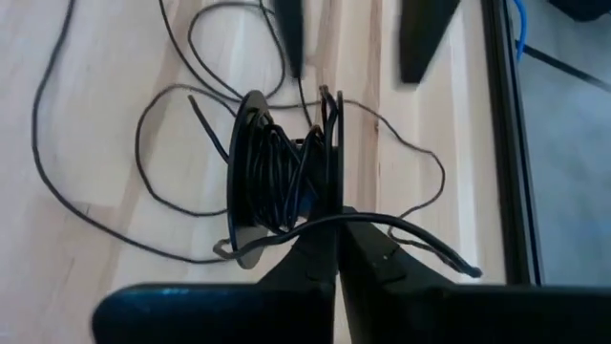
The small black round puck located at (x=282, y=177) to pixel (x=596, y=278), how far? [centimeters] about 214 centimeters
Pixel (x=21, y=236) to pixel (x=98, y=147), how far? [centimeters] about 6 centimeters
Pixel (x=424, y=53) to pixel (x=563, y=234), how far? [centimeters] about 197 centimeters
